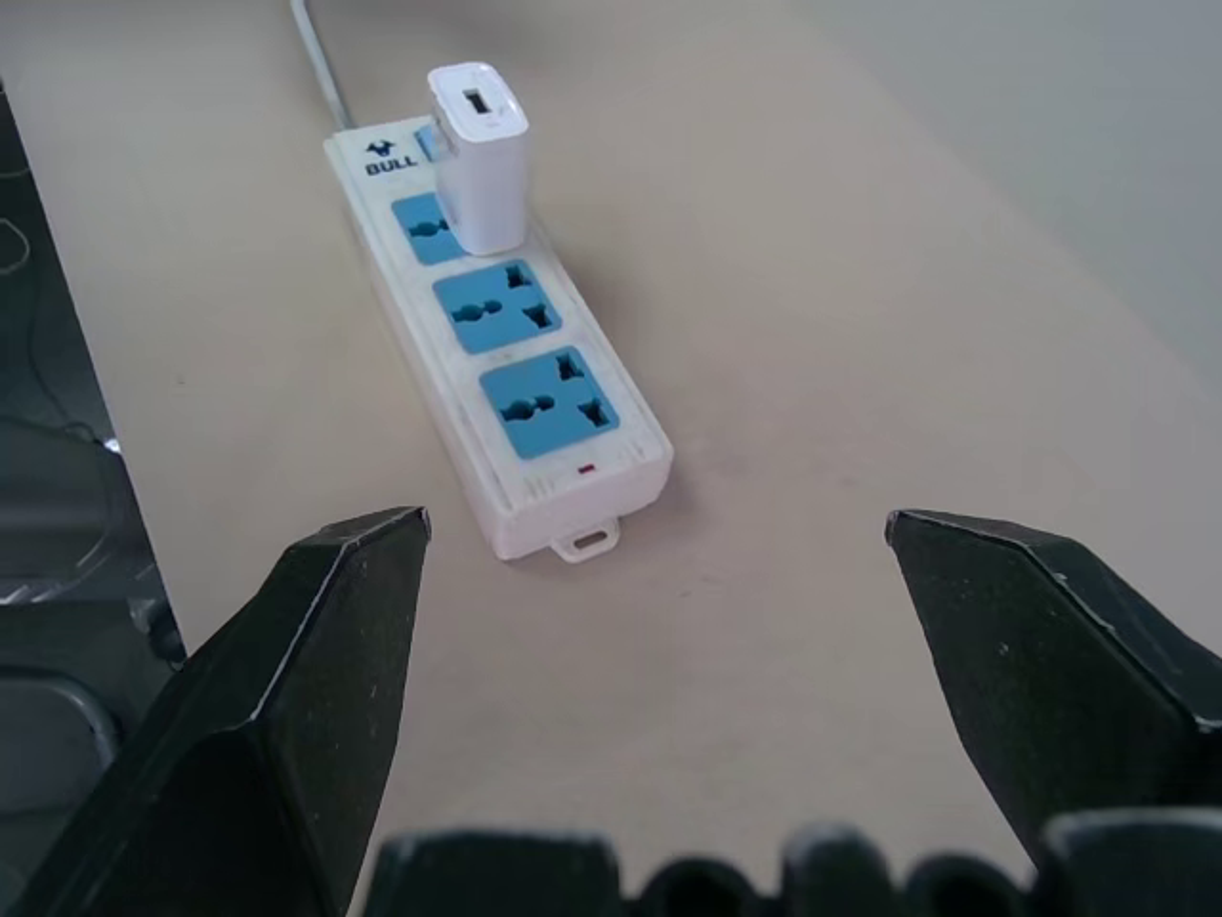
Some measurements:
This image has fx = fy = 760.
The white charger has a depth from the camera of 21.8 cm.
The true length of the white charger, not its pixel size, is 5.7 cm.
